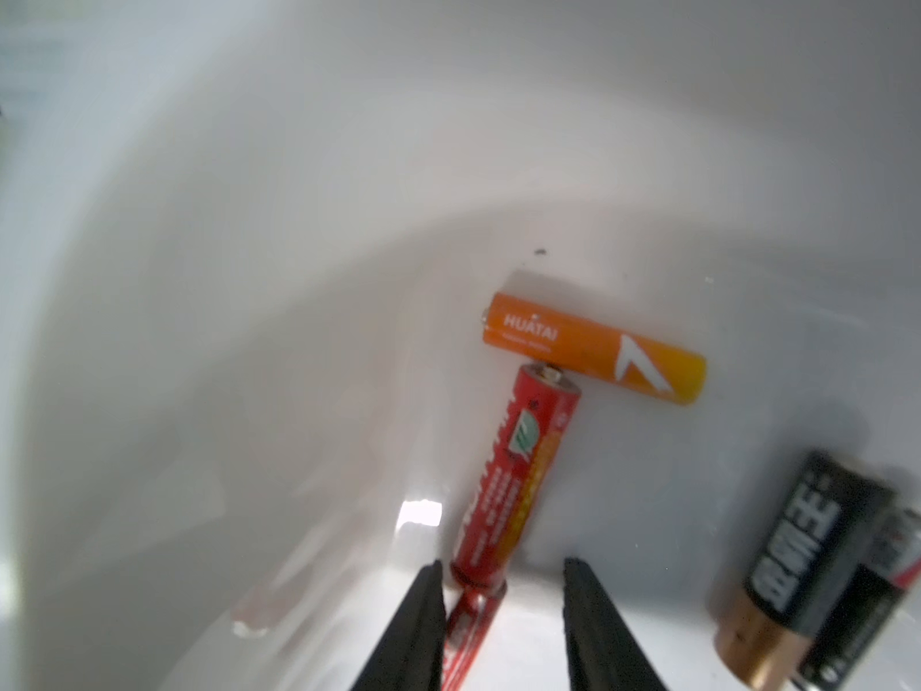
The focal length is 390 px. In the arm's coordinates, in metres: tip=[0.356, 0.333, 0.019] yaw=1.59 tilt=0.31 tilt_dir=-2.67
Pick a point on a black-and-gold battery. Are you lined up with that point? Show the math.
Black-and-gold battery: pixel (796, 556)
Spot straight below the gripper: (494, 577)
Gap right in the picture ≈ 0.064 m
Gap up in the picture ≈ 0.014 m
Picture right, in the arm's axes = (cos(yaw), sin(yaw)) = (cos(1.59), sin(1.59)) = (-0.019, 1.000)
Picture up, in the arm's axes = (-sin(yaw), cos(yaw)) = (-1.000, -0.019)
Move = gap right · picture right + gap up · picture up = 0.064 · (-0.019, 1.000) + 0.014 · (-1.000, -0.019) = (-0.015, 0.064) m
New position = tip + move = (0.356, 0.333) + (-0.015, 0.064) = (0.341, 0.397) m
Distance to move = √((-0.015)² + 0.064²) = 0.066 m
Lined up (within 0.02 m)? 0.066 ≥ 0.02, so no
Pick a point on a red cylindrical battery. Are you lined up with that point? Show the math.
Red cylindrical battery: pixel (510, 473)
Spot straight below the gripper: (494, 577)
Gap right in the picture ≈ 0.004 m
Gap up in the picture ≈ 0.029 m
Picture right, in the arm's axes = (cos(yaw), sin(yaw)) = (cos(1.59), sin(1.59)) = (-0.019, 1.000)
Picture up, in the arm's axes = (-sin(yaw), cos(yaw)) = (-1.000, -0.019)
Move = gap right · picture right + gap up · picture up = 0.004 · (-0.019, 1.000) + 0.029 · (-1.000, -0.019) = (-0.029, 0.003) m
New position = tip + move = (0.356, 0.333) + (-0.029, 0.003) = (0.327, 0.336) m
Distance to move = √((-0.029)² + 0.003²) = 0.029 m
Lined up (within 0.02 m)? 0.029 ≥ 0.02, so no
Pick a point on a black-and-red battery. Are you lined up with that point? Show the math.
Black-and-red battery: pixel (877, 598)
Spot straight below the gripper: (494, 577)
Gap right in the picture ≈ 0.081 m
Gap up in the picture ≈ 0.005 m, ignoring height (the point only appears below the landing spot because of the viewpoint)
Picture right, in the arm's axes = (cos(yaw), sin(yaw)) = (cos(1.59), sin(1.59)) = (-0.019, 1.000)
Picture up, in the arm's axes = (-sin(yaw), cos(yaw)) = (-1.000, -0.019)
Move = gap right · picture right + gap up · picture up = 0.081 · (-0.019, 1.000) + 0.005 · (-1.000, -0.019) = (-0.007, 0.081) m
New position = tip + move = (0.356, 0.333) + (-0.007, 0.081) = (0.349, 0.414) m
Distance to move = √((-0.007)² + 0.081²) = 0.081 m
Lined up (within 0.02 m)? 0.081 ≥ 0.02, so no
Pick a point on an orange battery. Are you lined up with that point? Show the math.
Orange battery: pixel (593, 353)
Spot straight below the gripper: (494, 577)
Gap right in the picture ≈ 0.021 m
Gap up in the picture ≈ 0.053 m
Picture right, in the arm's axes = (cos(yaw), sin(yaw)) = (cos(1.59), sin(1.59)) = (-0.019, 1.000)
Picture up, in the arm's axes = (-sin(yaw), cos(yaw)) = (-1.000, -0.019)
Move = gap right · picture right + gap up · picture up = 0.021 · (-0.019, 1.000) + 0.053 · (-1.000, -0.019) = (-0.053, 0.020) m
New position = tip + move = (0.356, 0.333) + (-0.053, 0.020) = (0.303, 0.353) m
Distance to move = √((-0.053)² + 0.020²) = 0.057 m
Lined up (within 0.02 m)? 0.057 ≥ 0.02, so no
